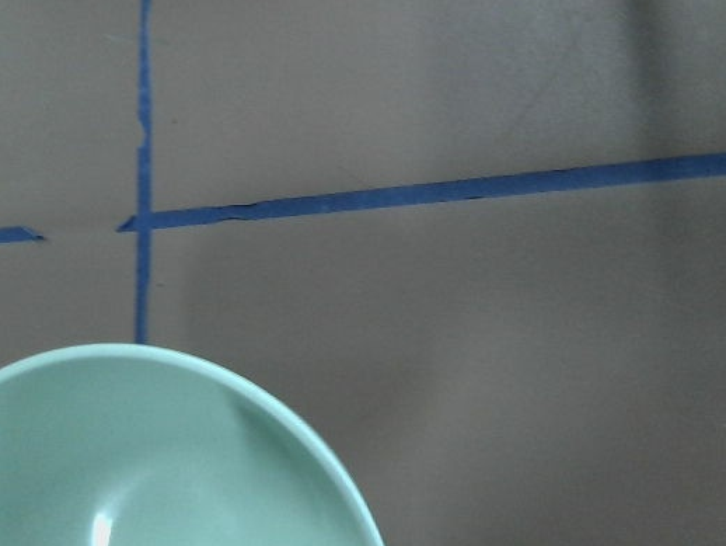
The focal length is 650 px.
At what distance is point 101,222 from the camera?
38.4cm

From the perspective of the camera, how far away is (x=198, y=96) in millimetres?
373

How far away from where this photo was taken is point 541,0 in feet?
1.05

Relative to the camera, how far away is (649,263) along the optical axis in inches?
11.54

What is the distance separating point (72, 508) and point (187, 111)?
0.25 metres

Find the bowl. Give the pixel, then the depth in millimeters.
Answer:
(124, 507), 190 millimeters

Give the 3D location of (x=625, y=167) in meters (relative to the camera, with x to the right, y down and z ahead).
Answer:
(0.119, -0.048, 0.300)

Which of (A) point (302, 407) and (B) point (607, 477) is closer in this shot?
(B) point (607, 477)

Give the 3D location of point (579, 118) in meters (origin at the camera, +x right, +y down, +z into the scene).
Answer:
(0.101, -0.072, 0.309)

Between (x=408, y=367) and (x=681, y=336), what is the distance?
122 mm

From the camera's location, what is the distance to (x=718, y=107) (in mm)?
292

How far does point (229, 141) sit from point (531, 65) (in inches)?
6.53

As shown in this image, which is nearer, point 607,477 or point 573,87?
point 607,477

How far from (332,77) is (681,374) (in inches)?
8.78

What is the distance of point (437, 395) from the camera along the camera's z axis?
1.032ft

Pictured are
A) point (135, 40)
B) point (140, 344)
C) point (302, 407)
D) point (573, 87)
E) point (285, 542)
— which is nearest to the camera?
point (285, 542)

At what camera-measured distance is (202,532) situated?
18.5 cm

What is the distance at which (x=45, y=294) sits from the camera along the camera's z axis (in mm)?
392
